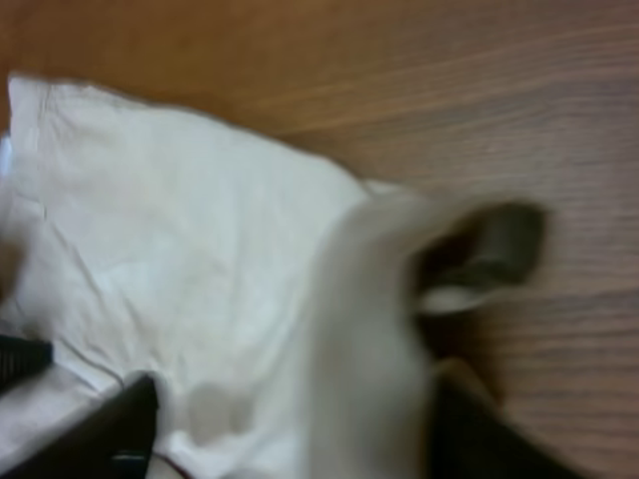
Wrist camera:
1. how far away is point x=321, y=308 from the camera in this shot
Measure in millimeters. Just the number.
260
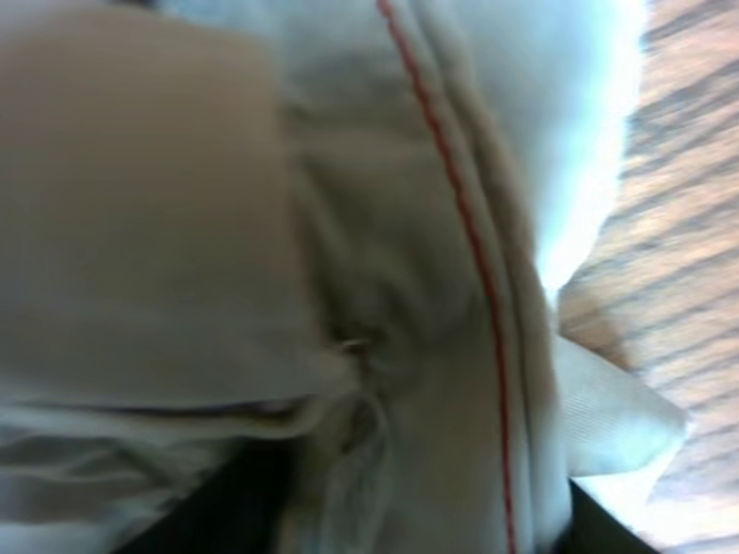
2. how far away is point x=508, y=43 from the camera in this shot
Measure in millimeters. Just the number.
69
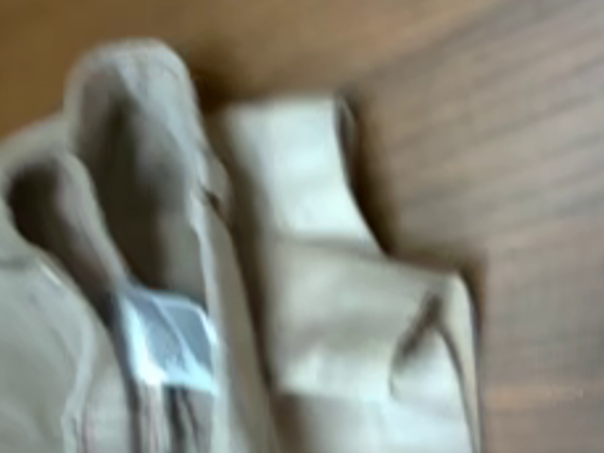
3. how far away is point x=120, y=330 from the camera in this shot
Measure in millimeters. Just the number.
279
